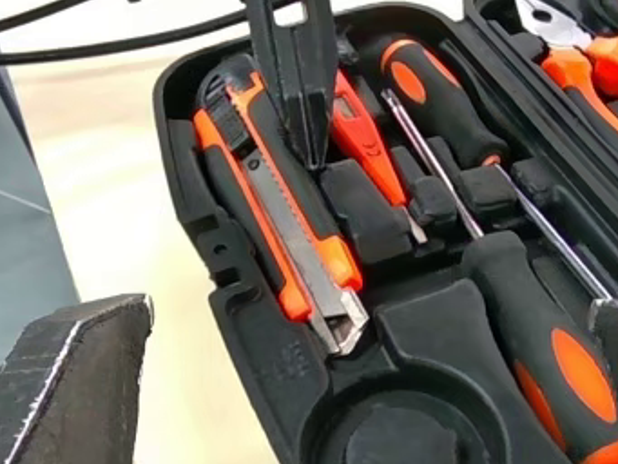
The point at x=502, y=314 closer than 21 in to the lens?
Yes
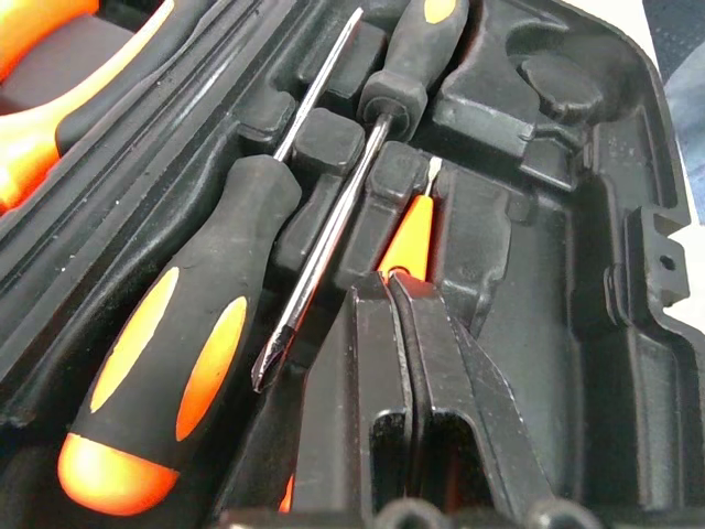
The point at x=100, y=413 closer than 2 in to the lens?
No
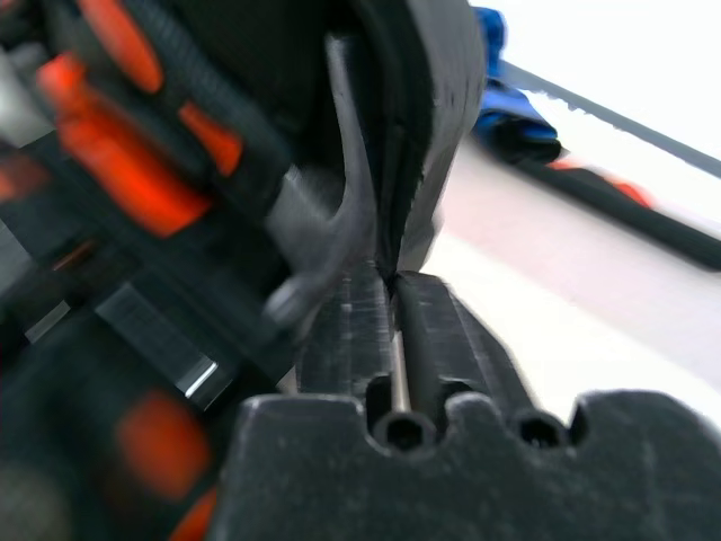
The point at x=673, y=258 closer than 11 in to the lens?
No
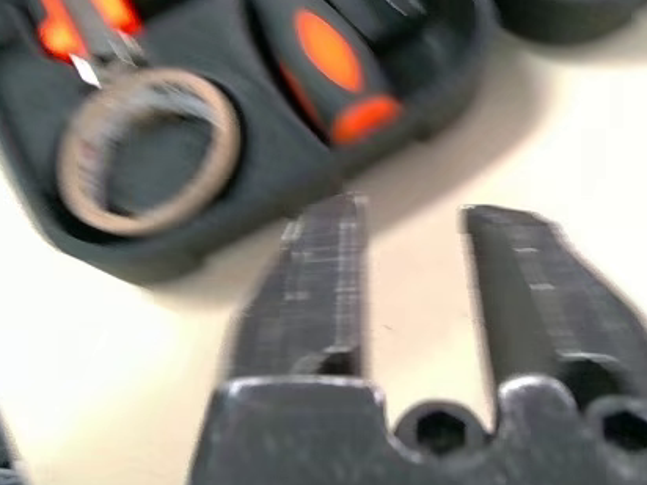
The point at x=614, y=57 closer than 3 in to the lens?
No
